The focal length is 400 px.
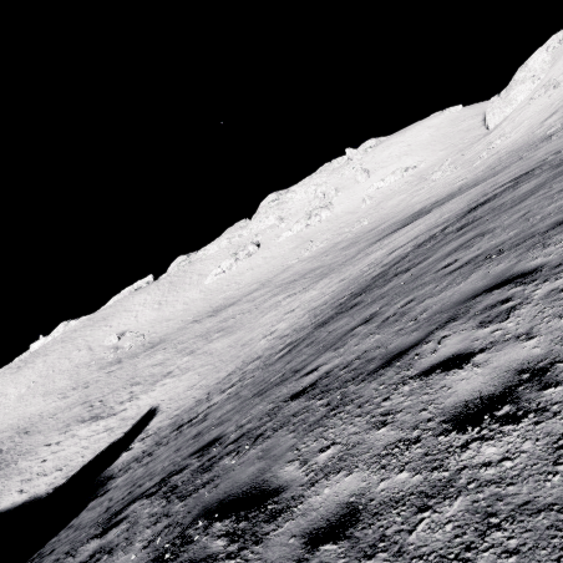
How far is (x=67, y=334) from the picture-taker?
260 feet

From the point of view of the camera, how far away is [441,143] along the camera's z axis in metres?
67.6

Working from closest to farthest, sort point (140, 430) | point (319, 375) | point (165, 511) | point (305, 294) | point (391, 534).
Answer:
point (391, 534), point (165, 511), point (319, 375), point (140, 430), point (305, 294)

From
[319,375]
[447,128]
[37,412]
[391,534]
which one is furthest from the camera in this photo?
[447,128]

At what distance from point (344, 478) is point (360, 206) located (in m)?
68.1

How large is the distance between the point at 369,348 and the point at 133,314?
242 ft

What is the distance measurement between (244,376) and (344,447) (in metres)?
15.8

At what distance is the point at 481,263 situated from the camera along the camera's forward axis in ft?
22.9

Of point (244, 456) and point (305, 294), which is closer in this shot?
point (244, 456)

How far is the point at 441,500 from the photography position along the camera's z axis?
2.17m

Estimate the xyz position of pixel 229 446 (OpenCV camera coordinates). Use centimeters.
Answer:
(-79, 261, 622)

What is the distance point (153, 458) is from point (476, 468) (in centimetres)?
1412

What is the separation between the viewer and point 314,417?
4648 mm

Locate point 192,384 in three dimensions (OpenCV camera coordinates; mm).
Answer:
(-6771, 8103, 31472)

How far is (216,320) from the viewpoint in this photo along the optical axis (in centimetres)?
5056

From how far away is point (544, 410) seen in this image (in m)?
2.35

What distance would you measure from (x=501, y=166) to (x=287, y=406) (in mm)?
42836

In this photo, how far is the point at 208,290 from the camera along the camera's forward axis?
7207cm

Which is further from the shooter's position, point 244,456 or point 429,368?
point 244,456

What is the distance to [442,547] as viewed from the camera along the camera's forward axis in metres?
1.84

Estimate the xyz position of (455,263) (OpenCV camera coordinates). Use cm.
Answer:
(398, -40, 874)

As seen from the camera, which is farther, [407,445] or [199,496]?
[199,496]

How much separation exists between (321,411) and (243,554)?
2072 millimetres
